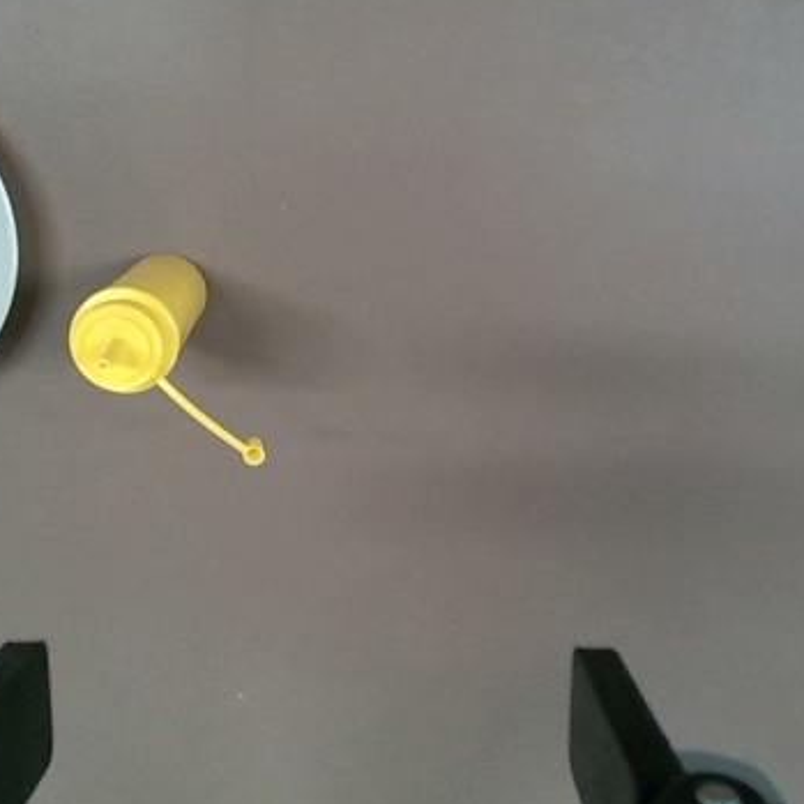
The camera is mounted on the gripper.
Along where the gripper points, the separation between its tips and the yellow squeeze bottle is 0.221 metres.
The left-right offset of the yellow squeeze bottle with respect to the end effector is 0.093 metres to the left.
Relative to where the jaws point in the wrist view, the yellow squeeze bottle is 0.039 metres up.
